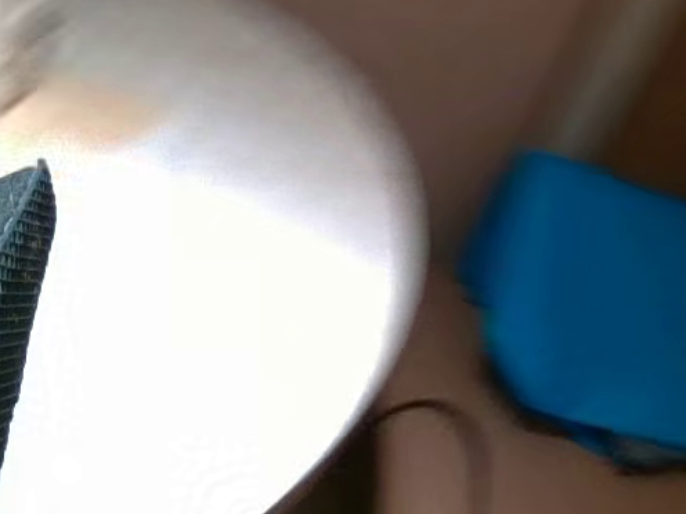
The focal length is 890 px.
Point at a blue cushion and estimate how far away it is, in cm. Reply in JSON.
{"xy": [625, 311], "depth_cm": 78.1}
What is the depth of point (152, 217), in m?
0.511
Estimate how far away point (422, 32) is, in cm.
82.9
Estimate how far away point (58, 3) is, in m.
0.650
